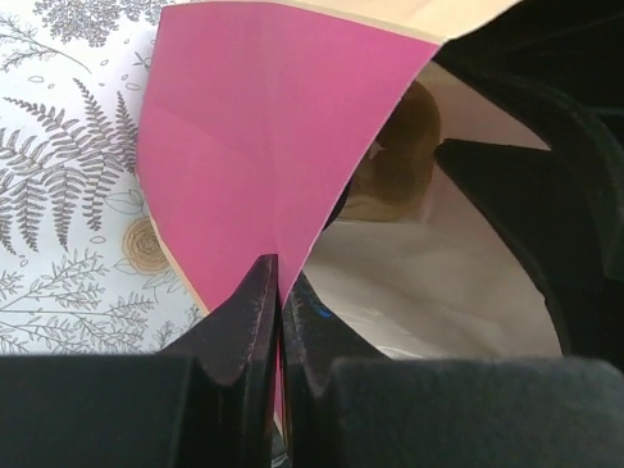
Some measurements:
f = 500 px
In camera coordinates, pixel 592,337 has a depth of 17 cm.
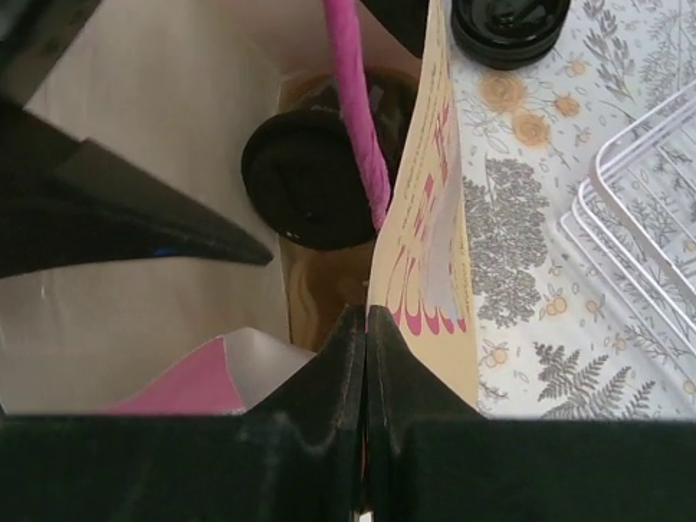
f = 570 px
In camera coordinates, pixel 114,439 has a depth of 3 cm.
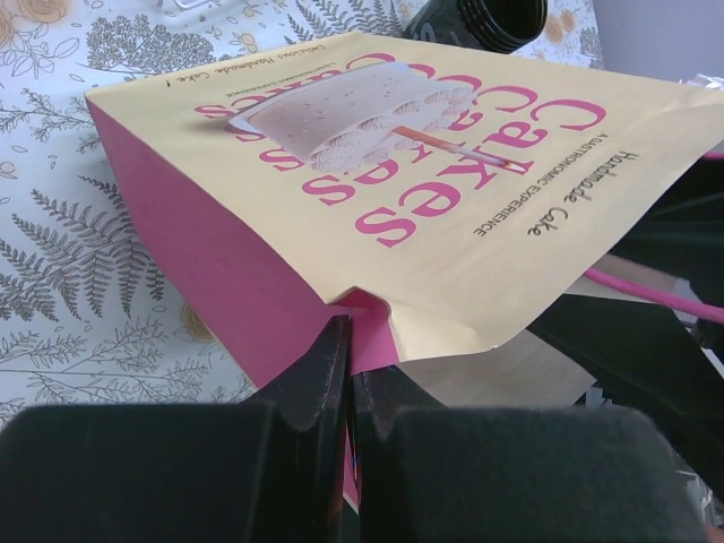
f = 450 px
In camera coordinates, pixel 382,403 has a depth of 8 cm.
